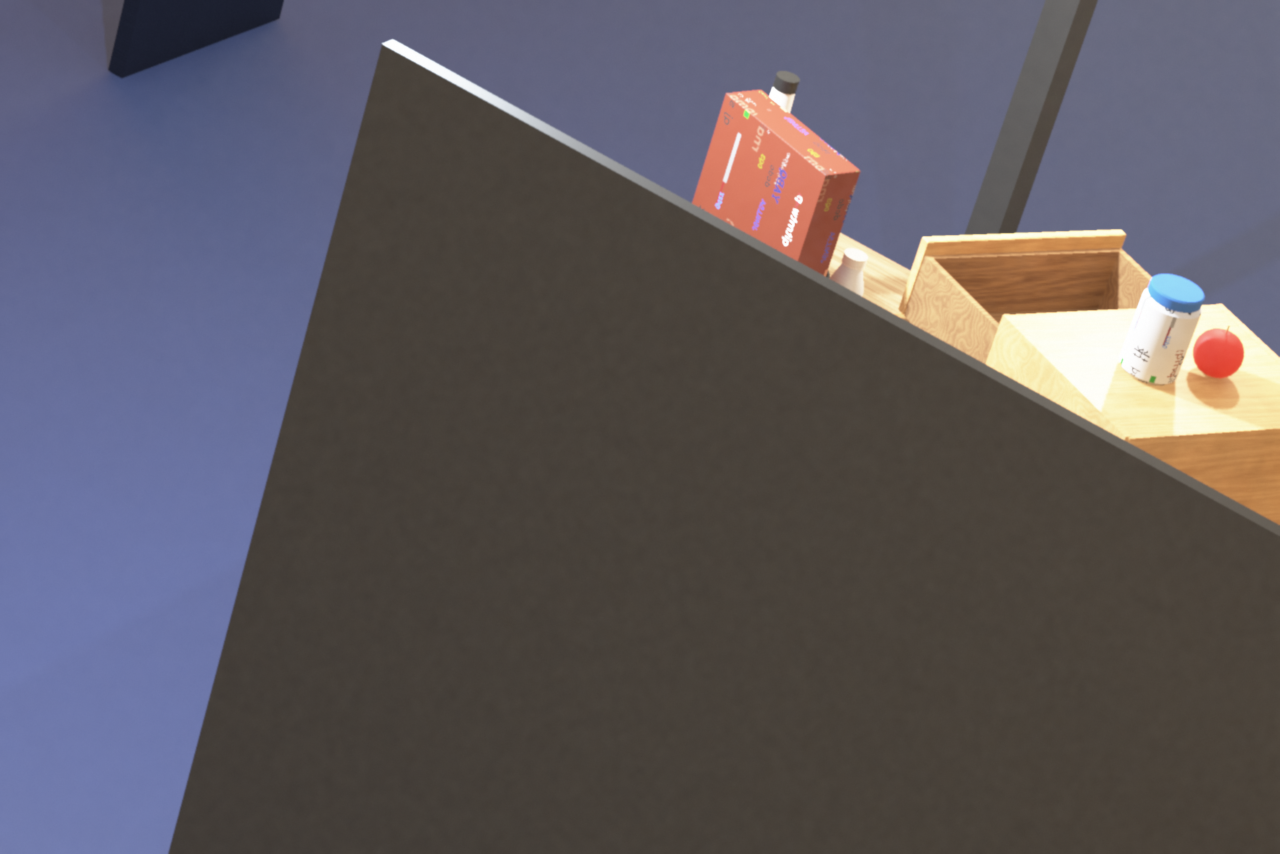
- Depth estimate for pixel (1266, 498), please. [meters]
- about 5.17 m
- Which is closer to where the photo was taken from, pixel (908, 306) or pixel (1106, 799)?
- pixel (1106, 799)
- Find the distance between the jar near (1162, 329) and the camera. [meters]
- about 5.07 m
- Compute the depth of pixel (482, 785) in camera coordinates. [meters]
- about 4.93 m
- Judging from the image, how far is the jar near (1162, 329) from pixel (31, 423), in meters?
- about 2.05 m
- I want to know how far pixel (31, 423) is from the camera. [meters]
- about 6.46 m
